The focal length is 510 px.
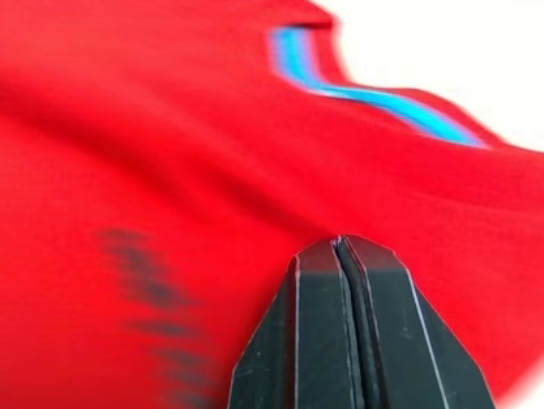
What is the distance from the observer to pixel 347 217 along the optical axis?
0.348 ft

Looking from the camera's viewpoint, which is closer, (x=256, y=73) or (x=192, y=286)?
(x=192, y=286)

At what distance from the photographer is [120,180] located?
0.106m

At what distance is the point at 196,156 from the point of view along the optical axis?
0.111 metres

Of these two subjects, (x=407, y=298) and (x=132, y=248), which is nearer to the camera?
(x=407, y=298)

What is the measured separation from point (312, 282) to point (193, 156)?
5.1 cm

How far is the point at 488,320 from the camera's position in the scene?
93mm

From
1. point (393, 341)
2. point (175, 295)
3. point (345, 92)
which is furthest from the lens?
point (345, 92)

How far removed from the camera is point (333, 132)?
12.1 cm

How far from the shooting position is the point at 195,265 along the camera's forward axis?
94 millimetres

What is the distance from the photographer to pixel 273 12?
18.8 cm

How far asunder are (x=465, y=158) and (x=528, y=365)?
50 mm

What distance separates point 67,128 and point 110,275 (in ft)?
0.142

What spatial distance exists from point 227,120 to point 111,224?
0.125 feet

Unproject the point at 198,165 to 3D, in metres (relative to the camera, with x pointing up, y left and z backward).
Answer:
(0.008, 0.015, -0.110)

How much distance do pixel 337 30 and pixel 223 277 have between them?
0.123 meters

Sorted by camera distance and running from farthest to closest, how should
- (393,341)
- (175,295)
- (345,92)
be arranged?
1. (345,92)
2. (175,295)
3. (393,341)

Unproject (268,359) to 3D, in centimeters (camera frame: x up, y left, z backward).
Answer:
(-1.9, 0.0, -6.2)

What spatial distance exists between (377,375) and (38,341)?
0.055m

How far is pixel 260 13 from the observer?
18.6cm

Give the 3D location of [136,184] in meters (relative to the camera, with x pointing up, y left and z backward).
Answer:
(0.004, 0.027, -0.105)

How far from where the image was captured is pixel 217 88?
132 millimetres
